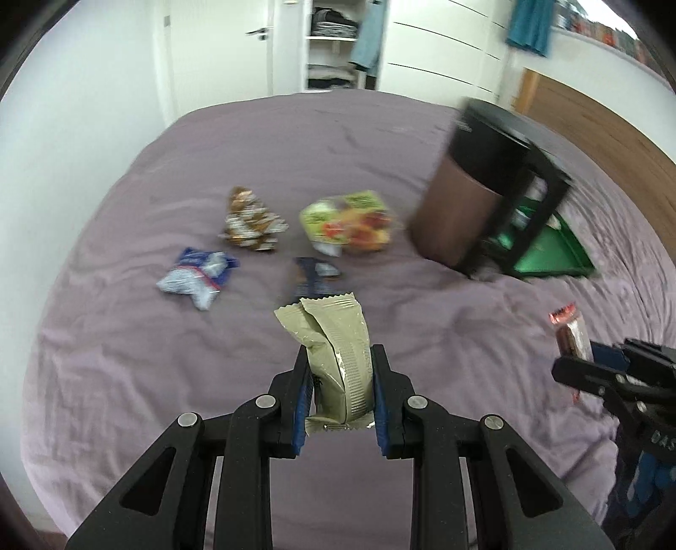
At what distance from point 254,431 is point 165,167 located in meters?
0.682

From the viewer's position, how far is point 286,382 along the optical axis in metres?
0.089

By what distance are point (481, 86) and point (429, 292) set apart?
1.839m

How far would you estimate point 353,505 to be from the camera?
0.569ft

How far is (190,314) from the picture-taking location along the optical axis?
0.271m

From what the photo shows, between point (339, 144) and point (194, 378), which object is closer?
point (194, 378)

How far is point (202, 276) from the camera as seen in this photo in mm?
277

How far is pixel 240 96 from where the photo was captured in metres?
1.527

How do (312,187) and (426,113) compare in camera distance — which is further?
(426,113)

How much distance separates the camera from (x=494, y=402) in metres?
0.234

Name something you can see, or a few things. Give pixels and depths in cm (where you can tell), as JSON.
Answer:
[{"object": "beige snack packet", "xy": [334, 350], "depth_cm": 9.9}, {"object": "brown packet", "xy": [251, 222], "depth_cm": 32.2}, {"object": "wooden headboard", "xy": [613, 127]}, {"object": "green-yellow candy bag", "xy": [350, 222], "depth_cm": 32.4}, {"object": "dark blue packet", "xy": [314, 275], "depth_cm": 29.3}, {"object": "blue-white packet", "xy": [196, 277], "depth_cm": 27.4}]

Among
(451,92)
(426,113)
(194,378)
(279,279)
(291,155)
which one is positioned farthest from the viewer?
(451,92)

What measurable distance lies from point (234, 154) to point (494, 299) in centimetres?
60.4

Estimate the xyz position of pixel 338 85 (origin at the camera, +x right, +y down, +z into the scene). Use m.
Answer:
(0.000, -1.251, 1.282)

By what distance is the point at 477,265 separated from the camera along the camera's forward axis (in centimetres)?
33.5

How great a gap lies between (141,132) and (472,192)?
199.9cm

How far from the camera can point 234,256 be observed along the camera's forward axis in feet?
1.088

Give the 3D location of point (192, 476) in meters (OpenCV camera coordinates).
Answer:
(-0.038, 0.050, 0.045)
